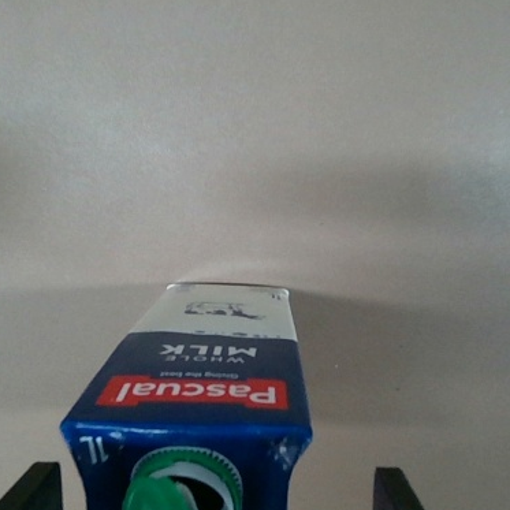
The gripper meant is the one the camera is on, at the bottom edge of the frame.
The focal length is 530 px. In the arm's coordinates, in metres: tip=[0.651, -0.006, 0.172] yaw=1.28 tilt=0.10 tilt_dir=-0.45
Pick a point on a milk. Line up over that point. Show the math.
Milk: at (198, 439)
Going straight down, the gripper lands at: (218, 496)
Offset right in the image ~ -0.002 m
Offset up in the image ~ 0.029 m
Image right, in the arm's axes = (cos(yaw), sin(yaw)) = (cos(1.28), sin(1.28)) = (0.287, 0.958)
Image up, in the arm's axes = (-sin(yaw), cos(yaw)) = (-0.958, 0.287)
Move = offset right * image right + offset up * image up = -0.002 * (0.287, 0.958) + 0.029 * (-0.958, 0.287) = (-0.028, 0.006) m
Target = tip + move = (0.651, -0.006) + (-0.028, 0.006) = (0.623, 0.000) m
Distance to move = sqrt((-0.028)**2 + 0.006**2) = 0.029 m
Lined up before the move (within 0.02 m)? 0.029 >= 0.02, so no
